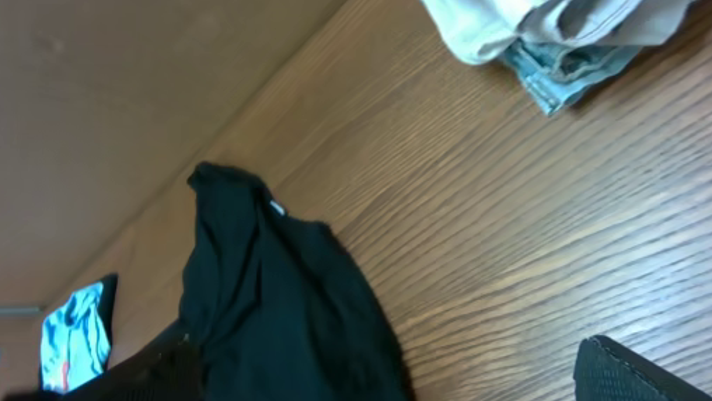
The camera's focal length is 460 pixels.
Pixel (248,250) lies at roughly 21.0in from the camera.
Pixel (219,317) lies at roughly 21.6in from the camera.
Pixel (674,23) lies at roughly 9.7in from the camera.
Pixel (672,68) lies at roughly 11.0in from the camera.
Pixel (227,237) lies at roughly 22.6in from the camera.
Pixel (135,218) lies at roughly 32.0in from the camera.
